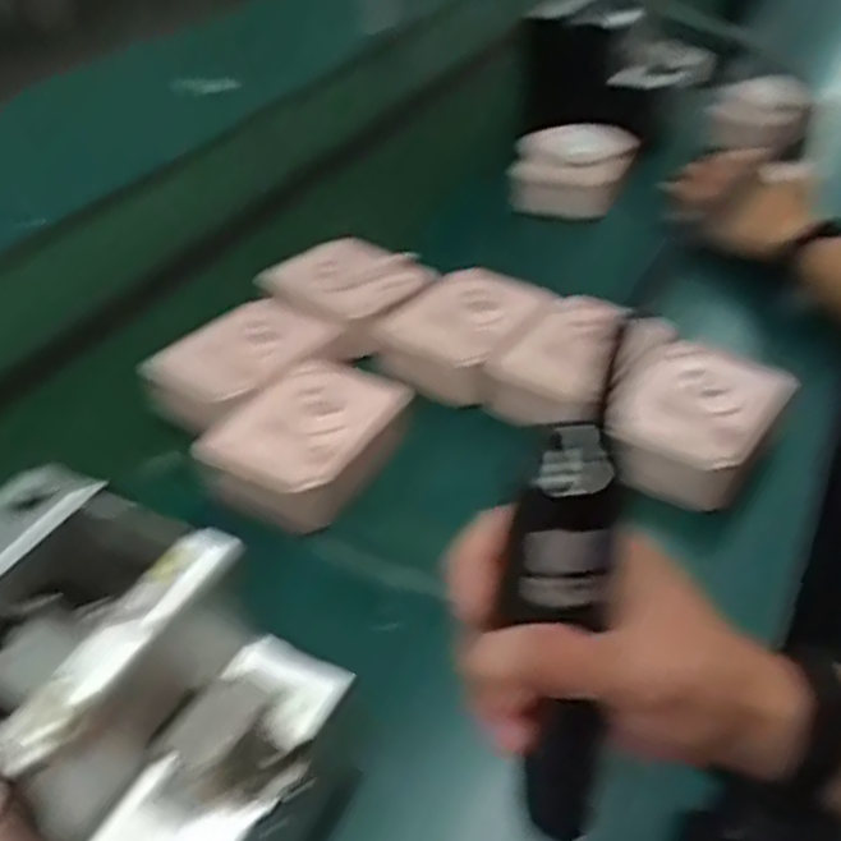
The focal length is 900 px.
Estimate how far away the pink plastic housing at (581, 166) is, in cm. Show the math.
Edge pixels: (506, 171), (628, 171)
Actual size ≈ 13.5 cm
Size in the image = 628 - 506 = 122 px
Distance from the camera = focal length · actual size / size in the image = 900 · 13.5 / 122 = 99.6 cm
